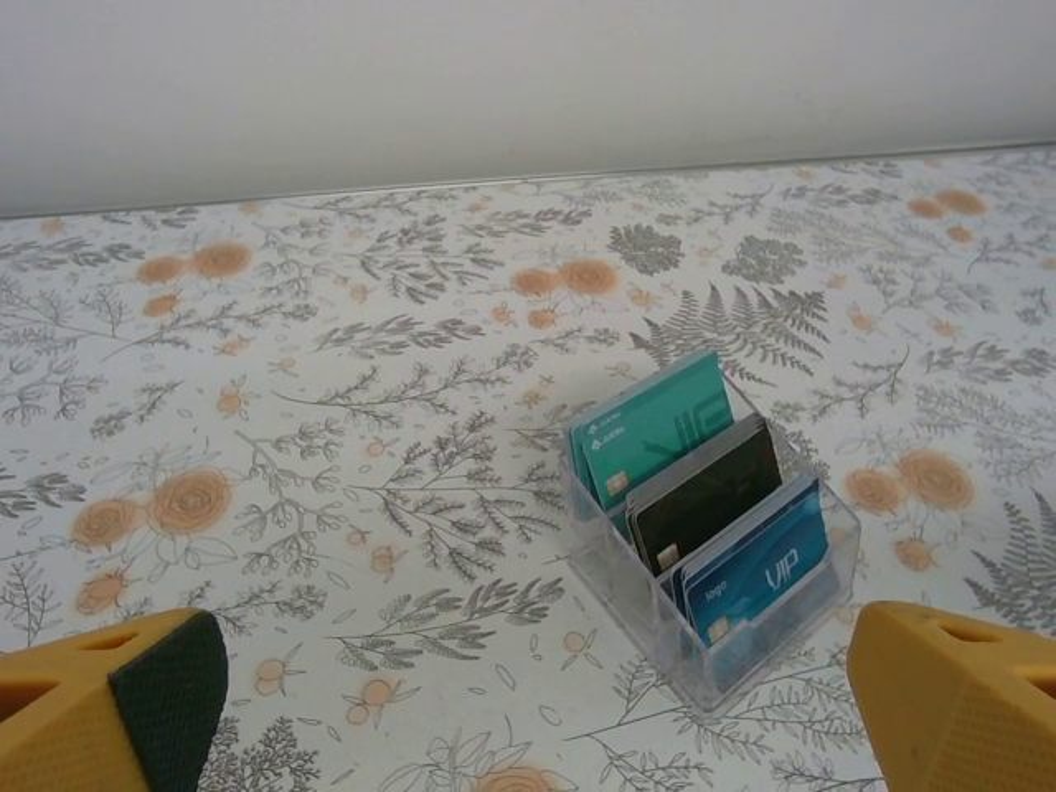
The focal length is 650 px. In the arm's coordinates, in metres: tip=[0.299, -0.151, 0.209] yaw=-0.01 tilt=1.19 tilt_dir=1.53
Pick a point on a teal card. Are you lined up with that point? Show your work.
Teal card: pixel (654, 434)
Spot straight below the gripper: below the picture
Error right in the picture ≈ 0.065 m
Error up in the picture ≈ 0.152 m
Picture right, in the arm's axes = (cos(yaw), sin(yaw)) = (cos(-0.01), sin(-0.01)) = (1.000, -0.010)
Picture up, in the arm's axes = (-sin(yaw), cos(yaw)) = (0.010, 1.000)
Move = error right * picture right + error up * picture up = 0.065 * (1.000, -0.010) + 0.152 * (0.010, 1.000) = (0.067, 0.151) m
Goal = tip + move = (0.299, -0.151) + (0.067, 0.151) = (0.366, 0.000) m
Distance to move = sqrt(0.067^2 + 0.151^2) = 0.165 m
Lined up (within 0.02 m)? 0.165 >= 0.02, so no
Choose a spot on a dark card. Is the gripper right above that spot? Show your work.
Dark card: pixel (707, 494)
Spot straight below the gripper: below the picture
Error right in the picture ≈ 0.087 m
Error up in the picture ≈ 0.126 m
Picture right, in the arm's axes = (cos(yaw), sin(yaw)) = (cos(-0.01), sin(-0.01)) = (1.000, -0.010)
Picture up, in the arm's axes = (-sin(yaw), cos(yaw)) = (0.010, 1.000)
Move = error right * picture right + error up * picture up = 0.087 * (1.000, -0.010) + 0.126 * (0.010, 1.000) = (0.088, 0.125) m
Goal = tip + move = (0.299, -0.151) + (0.088, 0.125) = (0.387, -0.026) m
Distance to move = sqrt(0.088^2 + 0.125^2) = 0.153 m
Lined up (within 0.02 m)? 0.153 >= 0.02, so no
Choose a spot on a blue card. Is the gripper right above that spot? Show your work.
Blue card: pixel (756, 571)
Spot straight below the gripper: below the picture
Error right in the picture ≈ 0.107 m
Error up in the picture ≈ 0.097 m
Picture right, in the arm's axes = (cos(yaw), sin(yaw)) = (cos(-0.01), sin(-0.01)) = (1.000, -0.010)
Picture up, in the arm's axes = (-sin(yaw), cos(yaw)) = (0.010, 1.000)
Move = error right * picture right + error up * picture up = 0.107 * (1.000, -0.010) + 0.097 * (0.010, 1.000) = (0.108, 0.096) m
Goal = tip + move = (0.299, -0.151) + (0.108, 0.096) = (0.407, -0.055) m
Distance to move = sqrt(0.108^2 + 0.096^2) = 0.144 m
Lined up (within 0.02 m)? 0.144 >= 0.02, so no
